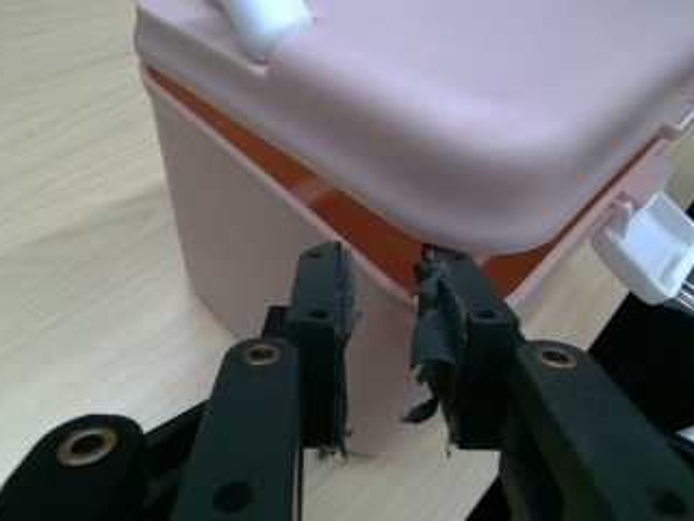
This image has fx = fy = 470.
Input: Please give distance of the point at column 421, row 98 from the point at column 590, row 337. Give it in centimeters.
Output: 24.3cm
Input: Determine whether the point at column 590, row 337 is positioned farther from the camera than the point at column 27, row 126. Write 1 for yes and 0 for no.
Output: 0
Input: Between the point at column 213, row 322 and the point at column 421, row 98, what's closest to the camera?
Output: The point at column 421, row 98
